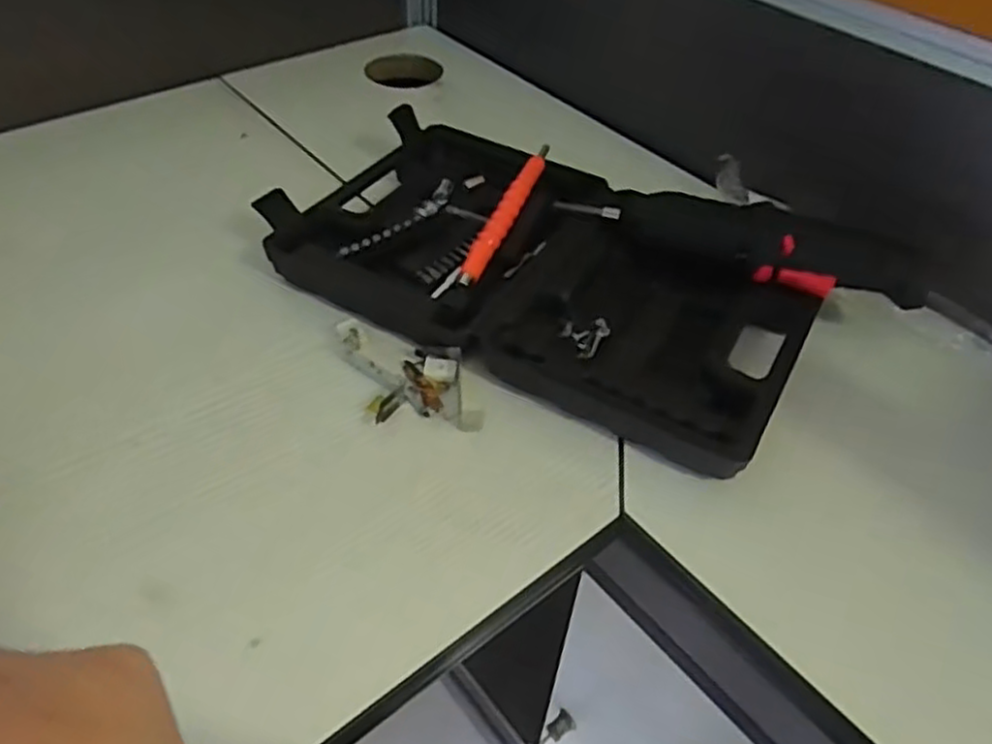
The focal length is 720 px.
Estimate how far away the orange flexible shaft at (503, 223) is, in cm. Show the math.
Edge pixels: (548, 145), (460, 283)
Real size ≈ 11.9 cm
Size in pixels = √((548 − 460)² + (283 − 145)²) = 164 px
Depth = focal length × real size / size in pixels = 720 × 11.9 / 164 = 52.2 cm
